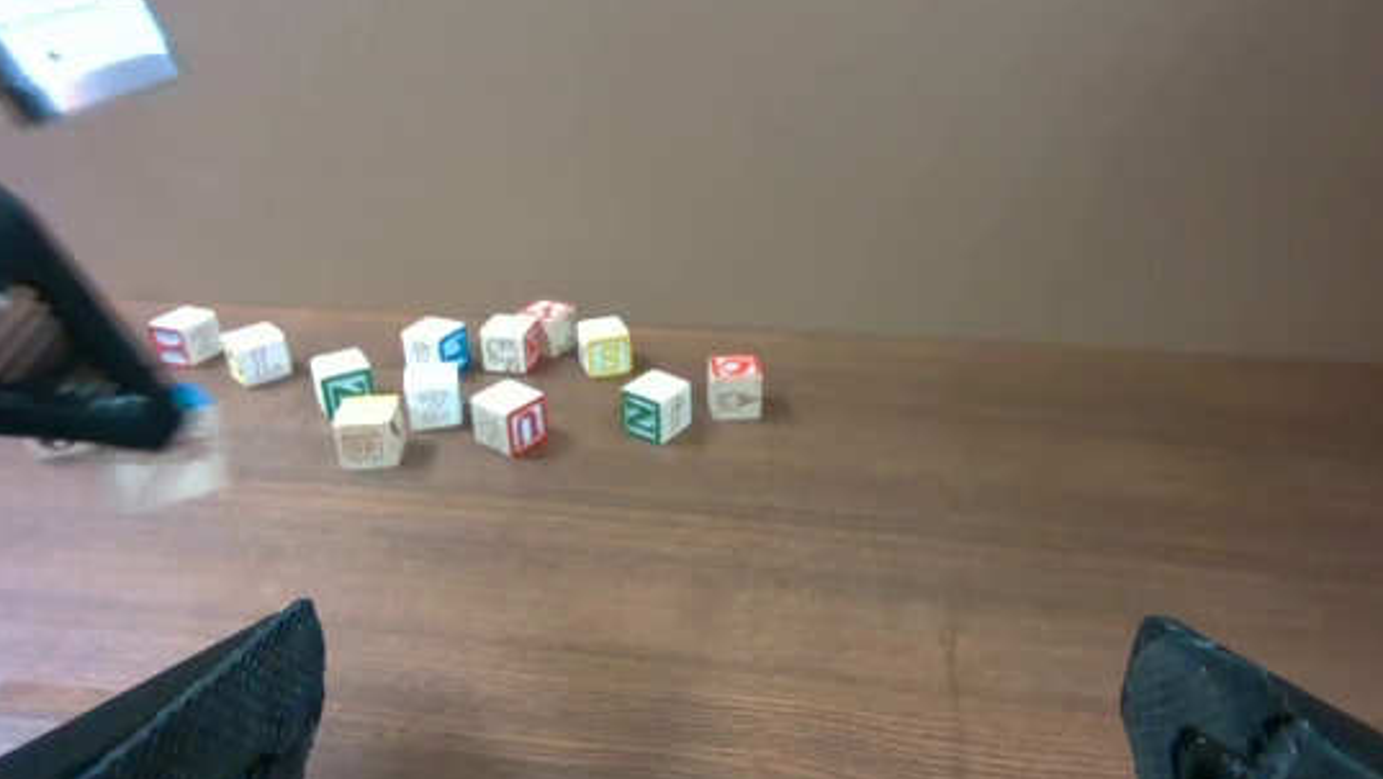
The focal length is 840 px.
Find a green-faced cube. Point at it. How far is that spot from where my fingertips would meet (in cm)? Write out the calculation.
Where the fingertips would meet: at (722, 656), depth ≈ 9.5 cm
Green-faced cube: at (656, 394), depth ≈ 48.5 cm
Forward = object depth - fingertip depth = 48.5 - 9.5 = 39.0 cm
Right of the fingertips ≈ -3.9 cm
Down from the fingertips ≈ -0.9 cm
Distance = √(forward² + right² + down²) = √(39.0² + (-3.9)² + (-0.9)²) = 39.2 cm
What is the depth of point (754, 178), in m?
0.589
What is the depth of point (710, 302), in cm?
63.3
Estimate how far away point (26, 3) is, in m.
0.213
